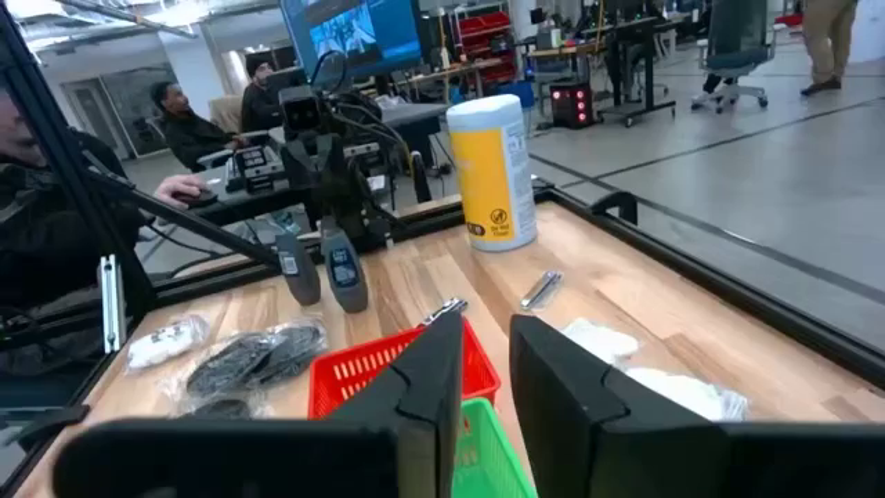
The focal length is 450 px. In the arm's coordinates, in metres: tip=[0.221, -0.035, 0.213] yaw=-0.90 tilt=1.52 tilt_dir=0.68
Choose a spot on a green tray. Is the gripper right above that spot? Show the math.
Green tray: pixel (490, 476)
Where the gripper would land: below the image
Offset right in the image ≈ -0.018 m
Offset up in the image ≈ 0.143 m
Image right, in the arm's axes = (cos(yaw), sin(yaw)) = (cos(-0.90), sin(-0.90)) = (0.622, -0.783)
Image up, in the arm's axes = (-sin(yaw), cos(yaw)) = (0.783, 0.622)
Move = offset right · image right + offset up · image up = -0.018 · (0.622, -0.783) + 0.143 · (0.783, 0.622) = (0.101, 0.103) m
Goal = tip + move = (0.221, -0.035) + (0.101, 0.103) = (0.322, 0.068) m
Length of the move = √(0.101² + 0.103²) = 0.144 m
Lined up (within 0.02 m)? 0.144 ≥ 0.02, so no
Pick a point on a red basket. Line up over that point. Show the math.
Red basket: pixel (346, 368)
Where the gripper would land: below the image
Offset right in the image ≈ -0.141 m
Offset up in the image ≈ 0.254 m
Image right, in the arm's axes = (cos(yaw), sin(yaw)) = (cos(-0.90), sin(-0.90)) = (0.622, -0.783)
Image up, in the arm's axes = (-sin(yaw), cos(yaw)) = (0.783, 0.622)
Move = offset right · image right + offset up · image up = -0.141 · (0.622, -0.783) + 0.254 · (0.783, 0.622) = (0.111, 0.268) m
Goal = tip + move = (0.221, -0.035) + (0.111, 0.268) = (0.332, 0.233) m
Length of the move = √(0.111² + 0.268²) = 0.290 m
Lined up already (within 0.02 m)? 0.290 ≥ 0.02, so no
